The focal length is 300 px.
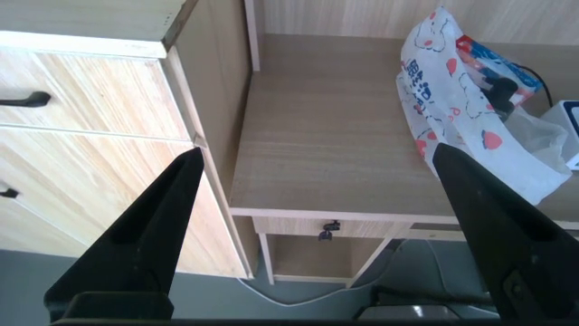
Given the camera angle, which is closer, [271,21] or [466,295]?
[271,21]

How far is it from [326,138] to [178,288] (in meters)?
0.834

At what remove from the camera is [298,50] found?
0.687 m

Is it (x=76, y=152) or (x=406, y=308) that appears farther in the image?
(x=406, y=308)

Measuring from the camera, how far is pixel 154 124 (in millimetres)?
376

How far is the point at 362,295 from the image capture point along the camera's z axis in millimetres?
1042

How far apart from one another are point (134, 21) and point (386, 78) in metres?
0.504

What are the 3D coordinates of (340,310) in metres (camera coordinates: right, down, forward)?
(0.193, 0.481, 1.018)

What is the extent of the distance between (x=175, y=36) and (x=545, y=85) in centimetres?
73.0

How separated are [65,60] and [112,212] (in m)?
0.415

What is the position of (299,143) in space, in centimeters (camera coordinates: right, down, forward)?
(2.8, -4.3, 53.5)

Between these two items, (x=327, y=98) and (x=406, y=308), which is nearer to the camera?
(x=327, y=98)

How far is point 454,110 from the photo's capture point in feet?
1.488

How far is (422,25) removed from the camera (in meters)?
0.537

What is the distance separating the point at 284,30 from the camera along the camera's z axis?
0.709 metres

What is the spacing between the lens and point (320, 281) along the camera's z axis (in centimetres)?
105.0

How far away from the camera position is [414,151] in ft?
1.737
